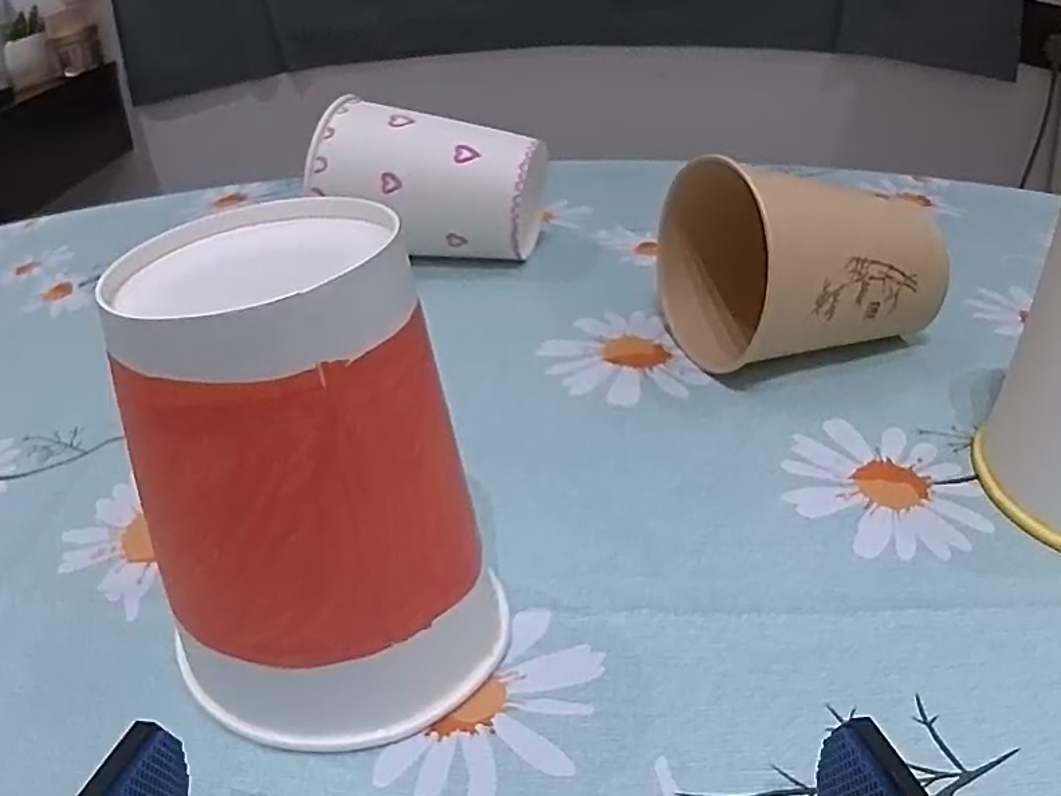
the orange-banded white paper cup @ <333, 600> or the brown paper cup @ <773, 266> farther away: The brown paper cup.
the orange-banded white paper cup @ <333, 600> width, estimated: 57 mm.
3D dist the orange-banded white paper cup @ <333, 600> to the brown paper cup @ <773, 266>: 156 mm.
